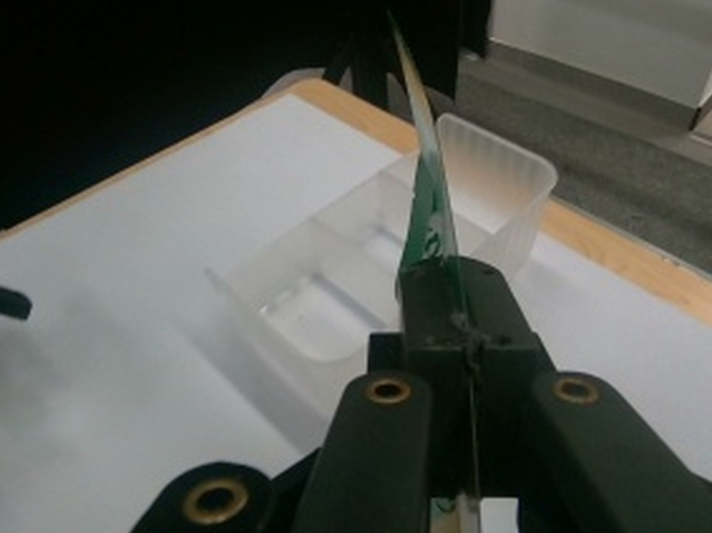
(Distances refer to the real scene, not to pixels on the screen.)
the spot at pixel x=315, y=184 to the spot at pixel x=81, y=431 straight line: 1.0 ft
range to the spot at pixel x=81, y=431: 1.3 ft
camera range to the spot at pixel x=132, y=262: 1.6 ft
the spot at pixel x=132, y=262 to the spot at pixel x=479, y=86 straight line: 5.3 ft
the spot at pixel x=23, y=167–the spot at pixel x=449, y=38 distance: 3.6 ft
